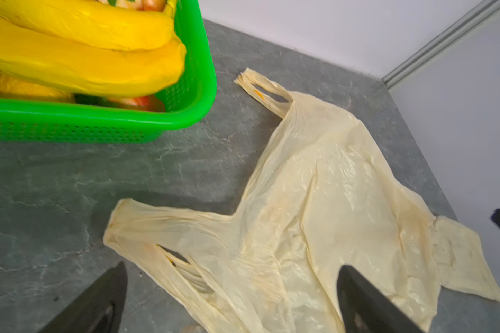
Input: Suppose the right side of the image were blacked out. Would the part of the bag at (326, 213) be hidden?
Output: yes
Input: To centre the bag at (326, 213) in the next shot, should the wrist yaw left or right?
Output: right
